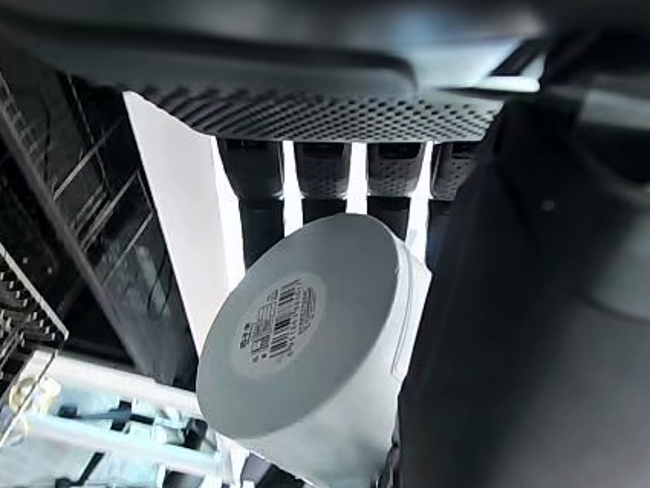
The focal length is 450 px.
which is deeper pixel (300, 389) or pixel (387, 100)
Pixel (300, 389)
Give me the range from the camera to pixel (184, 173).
Roughly 24.5 cm
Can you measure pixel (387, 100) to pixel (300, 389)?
Roughly 6.4 cm
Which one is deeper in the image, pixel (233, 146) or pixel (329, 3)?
Pixel (233, 146)
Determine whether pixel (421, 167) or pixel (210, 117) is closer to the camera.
Pixel (210, 117)
